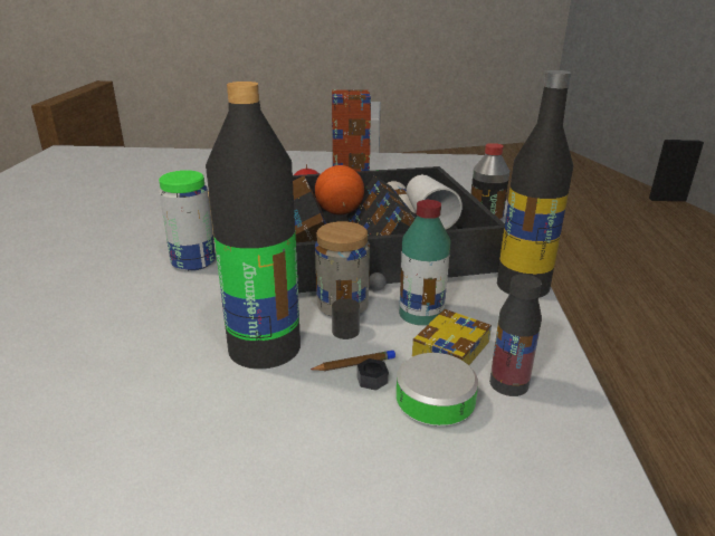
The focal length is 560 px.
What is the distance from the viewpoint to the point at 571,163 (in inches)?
28.59

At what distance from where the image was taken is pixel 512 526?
18.55 inches

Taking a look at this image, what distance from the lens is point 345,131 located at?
3.382 ft

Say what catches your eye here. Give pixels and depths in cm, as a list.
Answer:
- cylinder (345,318): 69.4 cm
- nut (372,374): 62.0 cm
- bottle (254,235): 57.5 cm
- box (351,128): 103.0 cm

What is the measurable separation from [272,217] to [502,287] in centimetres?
39.2

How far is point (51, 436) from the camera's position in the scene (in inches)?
21.97

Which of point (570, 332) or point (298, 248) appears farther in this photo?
point (298, 248)

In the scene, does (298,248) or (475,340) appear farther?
(298,248)

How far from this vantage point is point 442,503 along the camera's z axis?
0.49 meters

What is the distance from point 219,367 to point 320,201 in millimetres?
381

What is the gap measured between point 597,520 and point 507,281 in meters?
0.38

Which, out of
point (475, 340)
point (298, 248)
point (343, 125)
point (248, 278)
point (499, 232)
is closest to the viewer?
point (248, 278)

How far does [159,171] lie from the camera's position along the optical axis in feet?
4.23

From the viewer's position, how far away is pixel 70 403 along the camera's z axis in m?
0.60

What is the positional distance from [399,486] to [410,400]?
90 millimetres

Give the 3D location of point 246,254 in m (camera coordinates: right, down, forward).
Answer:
(-0.115, -0.014, 0.584)

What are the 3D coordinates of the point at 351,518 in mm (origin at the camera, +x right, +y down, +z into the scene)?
(-5, 212, 477)

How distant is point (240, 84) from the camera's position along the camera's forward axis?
0.55 meters
